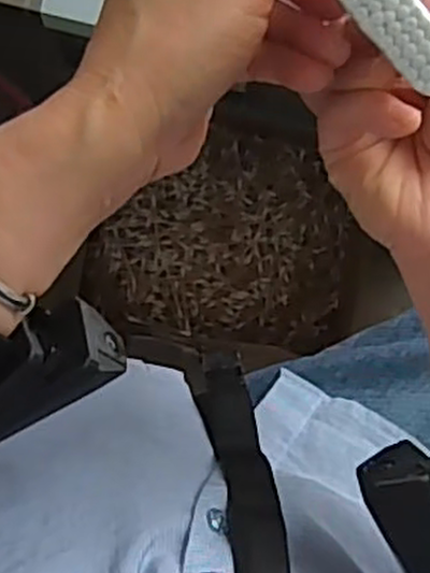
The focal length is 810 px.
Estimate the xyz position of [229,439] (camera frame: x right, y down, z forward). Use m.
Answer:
(0.008, 0.079, 0.438)

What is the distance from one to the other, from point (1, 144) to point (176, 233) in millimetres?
644

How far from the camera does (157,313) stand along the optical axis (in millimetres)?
916

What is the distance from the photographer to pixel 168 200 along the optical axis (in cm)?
91.1

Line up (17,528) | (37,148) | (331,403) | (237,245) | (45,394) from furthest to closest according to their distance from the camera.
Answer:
(237,245)
(331,403)
(17,528)
(45,394)
(37,148)

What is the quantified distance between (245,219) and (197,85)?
25.89 inches

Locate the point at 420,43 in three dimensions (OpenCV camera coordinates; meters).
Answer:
(0.062, -0.074, 0.239)

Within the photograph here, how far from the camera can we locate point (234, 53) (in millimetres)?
266

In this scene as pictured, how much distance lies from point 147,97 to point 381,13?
78 millimetres

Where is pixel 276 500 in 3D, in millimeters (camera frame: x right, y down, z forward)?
(28, 96, 384)

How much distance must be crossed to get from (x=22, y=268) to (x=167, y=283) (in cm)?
63.8

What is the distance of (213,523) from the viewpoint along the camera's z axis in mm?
365

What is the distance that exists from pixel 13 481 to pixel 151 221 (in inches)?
21.44

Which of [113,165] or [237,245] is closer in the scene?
[113,165]

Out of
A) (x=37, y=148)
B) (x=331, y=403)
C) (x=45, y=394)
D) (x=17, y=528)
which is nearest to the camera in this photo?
(x=37, y=148)

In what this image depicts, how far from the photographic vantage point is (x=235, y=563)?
34.9 cm

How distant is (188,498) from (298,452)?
0.097 m

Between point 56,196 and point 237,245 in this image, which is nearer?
point 56,196

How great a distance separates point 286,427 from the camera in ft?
1.521

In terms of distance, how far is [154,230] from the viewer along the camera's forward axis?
0.907 m

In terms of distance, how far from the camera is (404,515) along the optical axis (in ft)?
1.100

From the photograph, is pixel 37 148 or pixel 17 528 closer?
pixel 37 148

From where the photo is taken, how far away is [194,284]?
914 millimetres
